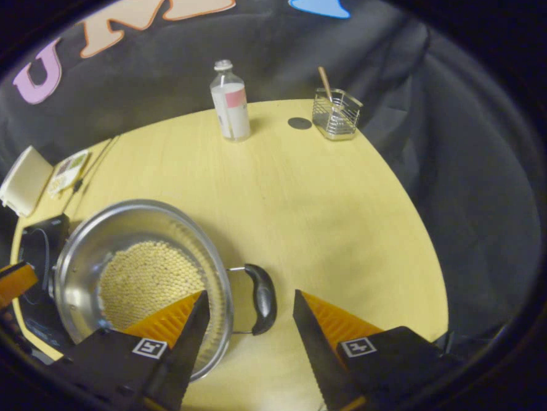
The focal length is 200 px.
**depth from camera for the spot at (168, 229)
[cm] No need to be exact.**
The depth is 22 cm.

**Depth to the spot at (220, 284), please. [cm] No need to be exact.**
About 17 cm.

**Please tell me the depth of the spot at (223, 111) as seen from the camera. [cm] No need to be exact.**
Close to 32 cm.

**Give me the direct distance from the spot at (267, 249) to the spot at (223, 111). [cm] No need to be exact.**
Straight line: 28 cm.

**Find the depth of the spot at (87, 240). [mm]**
179 mm from the camera.

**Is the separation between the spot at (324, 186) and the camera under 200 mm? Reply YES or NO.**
NO

